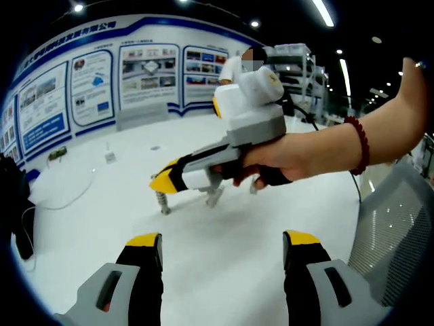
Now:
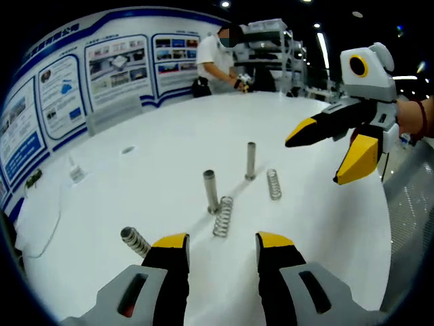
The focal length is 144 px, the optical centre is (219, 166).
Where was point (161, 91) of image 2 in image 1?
[187, 101]
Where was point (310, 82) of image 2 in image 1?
[330, 109]
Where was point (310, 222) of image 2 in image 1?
[275, 209]
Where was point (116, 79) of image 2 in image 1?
[146, 82]
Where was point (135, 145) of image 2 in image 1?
[161, 145]
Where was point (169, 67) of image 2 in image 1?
[196, 80]
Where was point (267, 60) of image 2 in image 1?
[288, 84]
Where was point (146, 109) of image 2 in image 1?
[172, 116]
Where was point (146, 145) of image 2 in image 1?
[170, 147]
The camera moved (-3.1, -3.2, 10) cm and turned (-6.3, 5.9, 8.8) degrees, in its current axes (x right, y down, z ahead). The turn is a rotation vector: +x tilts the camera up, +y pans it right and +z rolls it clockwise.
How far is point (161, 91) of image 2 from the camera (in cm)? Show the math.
In image 1: (187, 101)
Lens distortion: too large to triangulate
Estimated depth: about 190.4 cm
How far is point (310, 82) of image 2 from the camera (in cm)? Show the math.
In image 1: (330, 109)
Lens distortion: too large to triangulate
Estimated depth: about 363.4 cm
